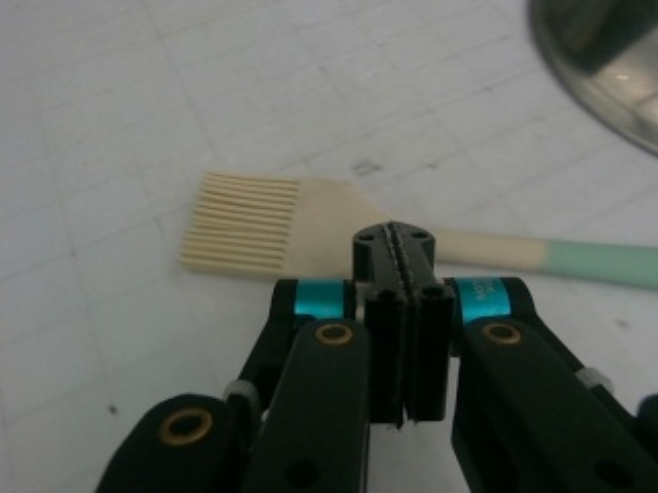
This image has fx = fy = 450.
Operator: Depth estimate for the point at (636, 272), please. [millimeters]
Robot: 121 mm.
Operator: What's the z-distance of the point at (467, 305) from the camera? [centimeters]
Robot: 7.9 cm.
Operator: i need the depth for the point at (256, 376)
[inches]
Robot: 2.8 in.
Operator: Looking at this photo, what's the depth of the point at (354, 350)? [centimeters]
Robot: 6.5 cm.
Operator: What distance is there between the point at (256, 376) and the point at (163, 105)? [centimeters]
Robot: 11.7 cm.
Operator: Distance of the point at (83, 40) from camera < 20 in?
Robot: Yes.
